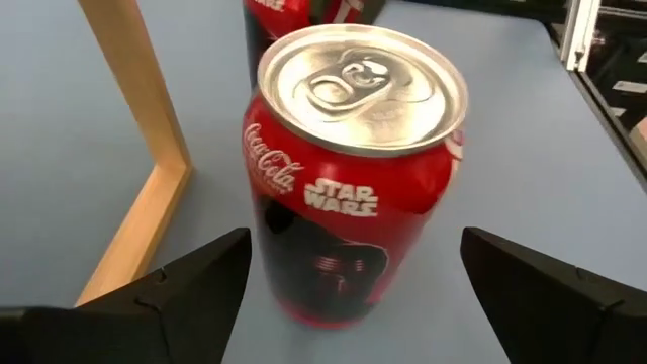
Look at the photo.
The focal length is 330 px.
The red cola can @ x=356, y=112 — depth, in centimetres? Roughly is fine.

The red cola can @ x=356, y=112 sits about 9 cm away.

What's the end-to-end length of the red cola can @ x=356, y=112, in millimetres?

Best guess, 124 mm.

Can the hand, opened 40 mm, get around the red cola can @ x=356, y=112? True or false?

false

